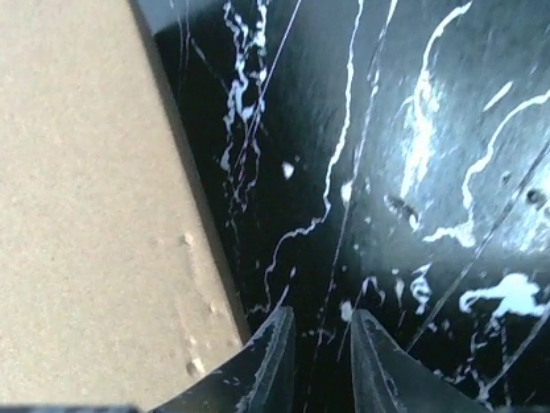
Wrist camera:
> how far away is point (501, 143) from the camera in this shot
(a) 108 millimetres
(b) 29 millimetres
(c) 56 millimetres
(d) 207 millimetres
a
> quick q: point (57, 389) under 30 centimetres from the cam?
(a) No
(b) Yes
b
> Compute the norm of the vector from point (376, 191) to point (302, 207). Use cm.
3.2 centimetres.
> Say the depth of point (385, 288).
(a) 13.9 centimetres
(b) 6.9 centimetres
a
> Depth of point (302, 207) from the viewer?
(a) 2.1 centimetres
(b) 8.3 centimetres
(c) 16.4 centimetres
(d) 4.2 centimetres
c
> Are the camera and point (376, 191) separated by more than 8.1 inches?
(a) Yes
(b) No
b
